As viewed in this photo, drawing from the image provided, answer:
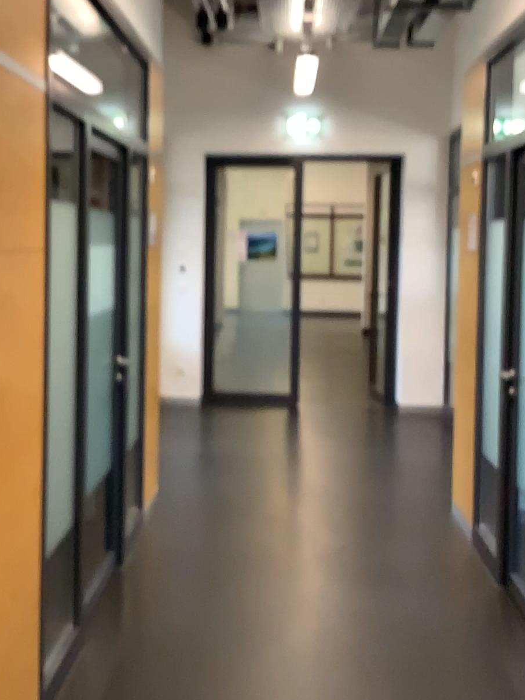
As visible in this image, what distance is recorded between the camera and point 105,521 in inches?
175

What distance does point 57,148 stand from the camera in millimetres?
3654

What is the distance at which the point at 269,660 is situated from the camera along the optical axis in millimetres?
3664

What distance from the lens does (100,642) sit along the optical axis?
12.3ft

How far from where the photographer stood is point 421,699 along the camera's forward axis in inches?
135

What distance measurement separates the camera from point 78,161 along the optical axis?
3899mm

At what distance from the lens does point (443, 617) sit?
4.13m

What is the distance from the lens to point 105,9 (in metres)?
3.79

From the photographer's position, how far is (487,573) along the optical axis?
15.3 feet
